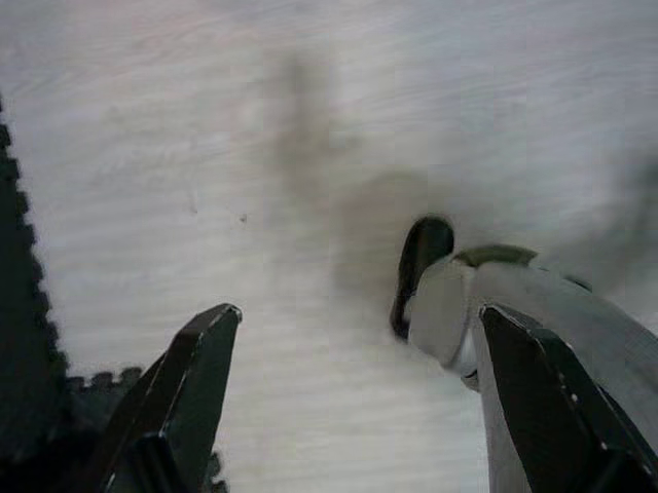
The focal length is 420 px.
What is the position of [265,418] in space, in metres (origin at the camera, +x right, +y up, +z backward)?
(-0.102, -0.265, -0.640)

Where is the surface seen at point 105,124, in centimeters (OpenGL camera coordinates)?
(-32.1, 17.1, -59.0)

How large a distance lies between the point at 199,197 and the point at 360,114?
254mm

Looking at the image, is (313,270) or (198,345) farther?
(313,270)

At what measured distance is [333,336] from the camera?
61.9 centimetres

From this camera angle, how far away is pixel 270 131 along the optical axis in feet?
1.897

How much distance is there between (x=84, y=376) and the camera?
2.125ft

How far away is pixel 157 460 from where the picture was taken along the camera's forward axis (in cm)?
6.9

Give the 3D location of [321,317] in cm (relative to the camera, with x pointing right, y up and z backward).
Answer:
(-1.6, -10.6, -61.5)

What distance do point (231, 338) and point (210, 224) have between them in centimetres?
51.9

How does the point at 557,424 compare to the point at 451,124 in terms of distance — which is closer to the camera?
the point at 557,424

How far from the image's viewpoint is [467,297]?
0.298 m

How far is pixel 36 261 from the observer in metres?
0.623

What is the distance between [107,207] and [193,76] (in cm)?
22.8

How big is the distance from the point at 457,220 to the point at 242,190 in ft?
1.000

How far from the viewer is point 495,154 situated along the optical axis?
57.0cm

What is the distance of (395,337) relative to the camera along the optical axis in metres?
0.615

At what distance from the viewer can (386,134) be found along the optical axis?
57.1 centimetres

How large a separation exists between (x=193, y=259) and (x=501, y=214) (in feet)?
1.453

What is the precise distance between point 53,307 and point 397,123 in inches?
22.78

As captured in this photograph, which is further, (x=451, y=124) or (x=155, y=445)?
(x=451, y=124)
